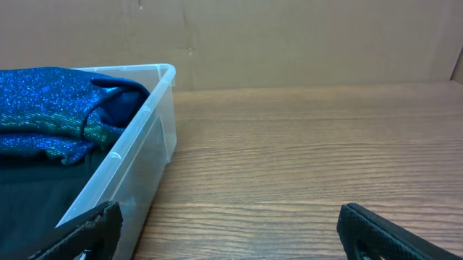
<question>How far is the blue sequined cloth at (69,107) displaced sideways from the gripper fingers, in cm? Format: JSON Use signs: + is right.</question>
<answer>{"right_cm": -16.2}</answer>
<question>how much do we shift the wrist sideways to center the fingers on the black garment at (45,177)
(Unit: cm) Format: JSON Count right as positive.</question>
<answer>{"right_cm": -16.9}</answer>
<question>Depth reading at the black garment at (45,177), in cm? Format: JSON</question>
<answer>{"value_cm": 21.3}</answer>
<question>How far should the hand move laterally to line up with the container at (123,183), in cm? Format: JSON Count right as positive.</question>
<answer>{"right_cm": -9.5}</answer>
